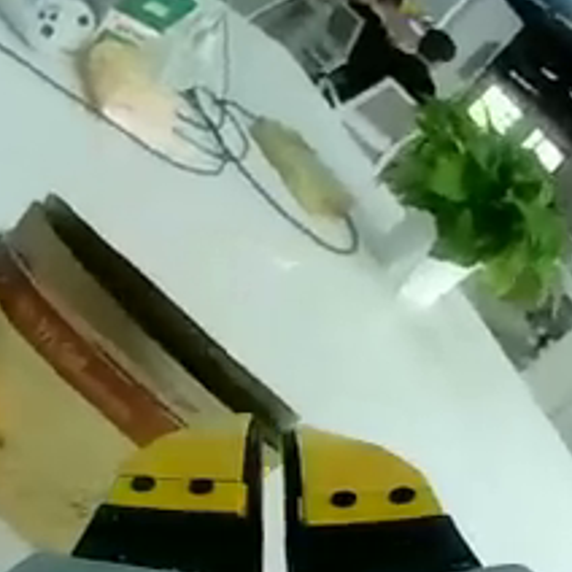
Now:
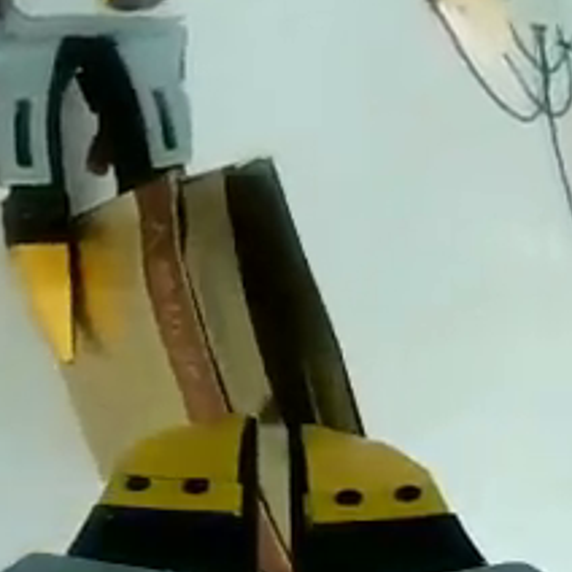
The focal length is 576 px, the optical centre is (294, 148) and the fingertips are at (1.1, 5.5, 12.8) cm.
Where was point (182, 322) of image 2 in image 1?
[81, 355]
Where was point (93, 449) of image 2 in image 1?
[26, 538]
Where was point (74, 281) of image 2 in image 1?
out of view
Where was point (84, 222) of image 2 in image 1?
out of view
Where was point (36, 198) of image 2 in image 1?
out of view
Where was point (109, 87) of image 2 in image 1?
out of view
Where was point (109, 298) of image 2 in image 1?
out of view
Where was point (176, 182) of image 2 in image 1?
[5, 235]
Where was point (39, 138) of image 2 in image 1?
out of view
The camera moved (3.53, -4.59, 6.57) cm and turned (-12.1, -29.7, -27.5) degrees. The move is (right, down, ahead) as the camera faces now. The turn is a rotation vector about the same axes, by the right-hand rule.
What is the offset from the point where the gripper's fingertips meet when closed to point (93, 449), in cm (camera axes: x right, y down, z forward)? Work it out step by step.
In image 1: (26, 538)
Lens distortion: too large to triangulate
Estimated depth ≈ 23.6 cm
Right of the camera ≈ -9.6 cm
Down from the camera ≈ 14.4 cm
Offset = (right, down, depth) − fingertips = (-9.6, 14.4, 23.6) − (1.1, 5.5, 12.8) = (-10.7, 8.9, 10.8) cm
Between the fingers? no
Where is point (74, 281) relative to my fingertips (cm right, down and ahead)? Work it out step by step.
In image 1: out of view, so can't triangulate
Estimated depth ≈ 20.4 cm
Right of the camera ≈ -8.4 cm
Down from the camera ≈ 5.1 cm
Offset = (right, down, depth) − fingertips = (-8.4, 5.1, 20.4) − (1.1, 5.5, 12.8) = (-9.5, -0.4, 7.6) cm
Between the fingers? no
